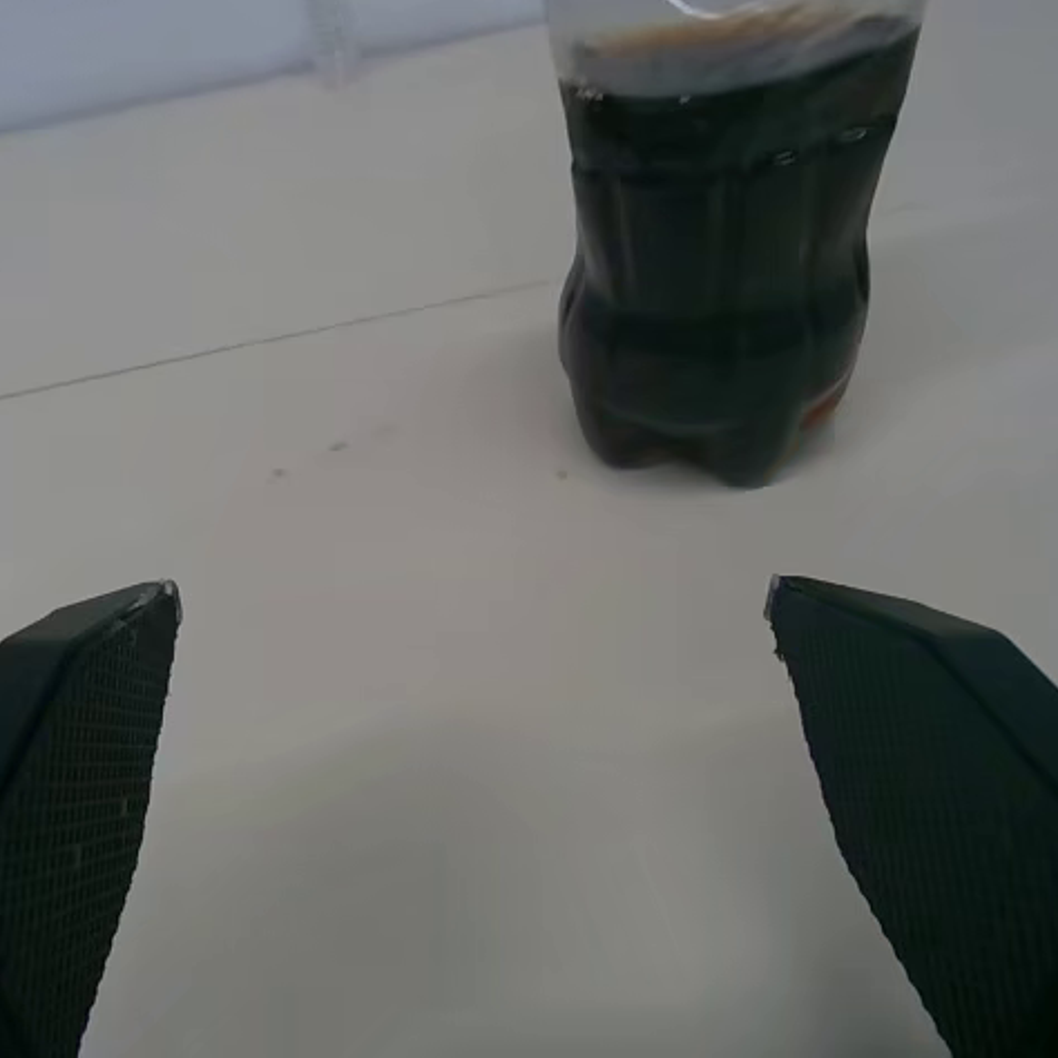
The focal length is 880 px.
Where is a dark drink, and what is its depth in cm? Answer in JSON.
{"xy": [726, 170], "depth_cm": 15.0}
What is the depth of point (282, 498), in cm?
20.7
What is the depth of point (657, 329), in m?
0.17
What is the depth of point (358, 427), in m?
0.22
